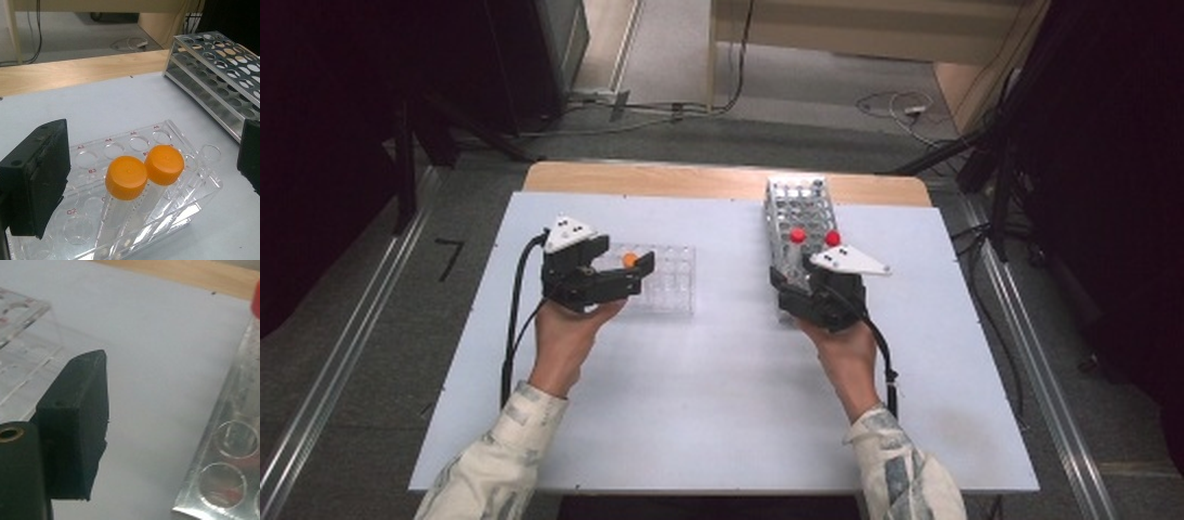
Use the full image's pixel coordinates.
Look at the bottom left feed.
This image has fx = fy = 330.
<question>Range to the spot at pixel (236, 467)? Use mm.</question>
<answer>134 mm.</answer>
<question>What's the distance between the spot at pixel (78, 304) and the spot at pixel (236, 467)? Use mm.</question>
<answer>262 mm.</answer>
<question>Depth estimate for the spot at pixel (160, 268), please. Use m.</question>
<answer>0.421 m.</answer>
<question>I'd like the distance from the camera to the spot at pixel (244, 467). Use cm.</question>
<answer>13.4 cm.</answer>
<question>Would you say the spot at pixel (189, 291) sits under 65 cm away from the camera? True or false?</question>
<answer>True.</answer>
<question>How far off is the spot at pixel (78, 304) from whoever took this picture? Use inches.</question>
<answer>13.5 in.</answer>
